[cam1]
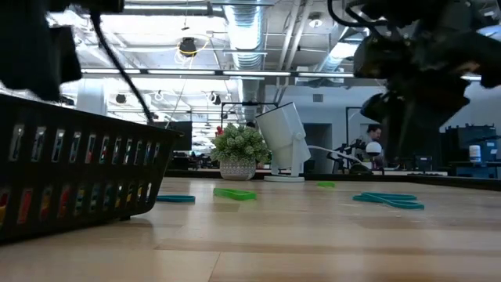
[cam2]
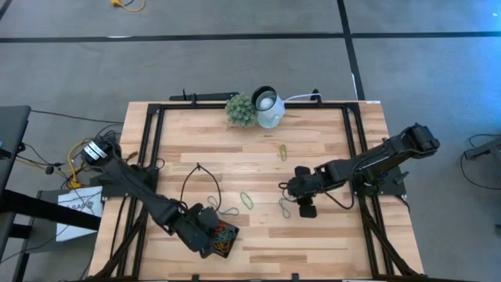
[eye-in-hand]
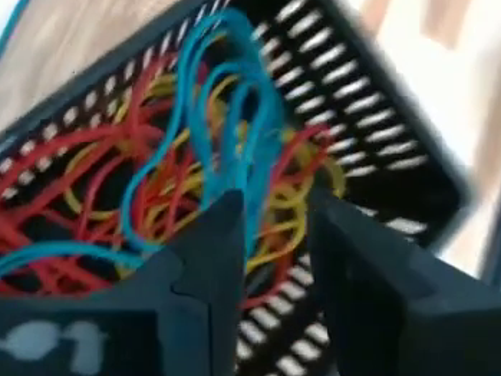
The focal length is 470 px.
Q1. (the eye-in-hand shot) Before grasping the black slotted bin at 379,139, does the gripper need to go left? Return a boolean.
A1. False

